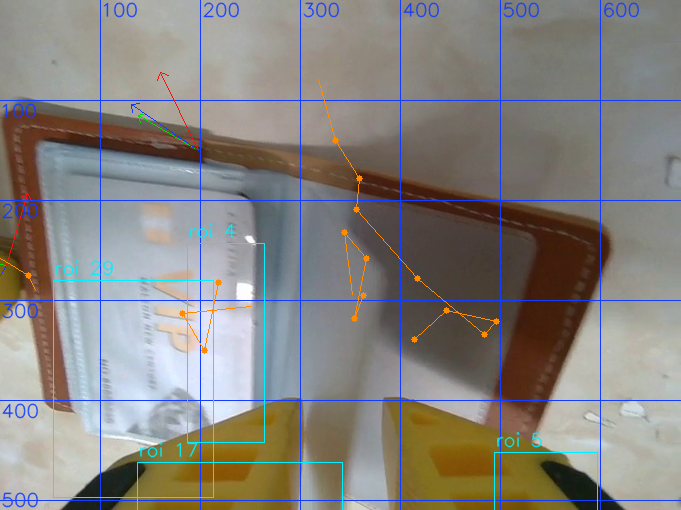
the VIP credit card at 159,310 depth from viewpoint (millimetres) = 122
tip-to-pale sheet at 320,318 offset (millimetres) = 6 to the left, 8 up, 28 forward
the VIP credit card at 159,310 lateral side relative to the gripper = left
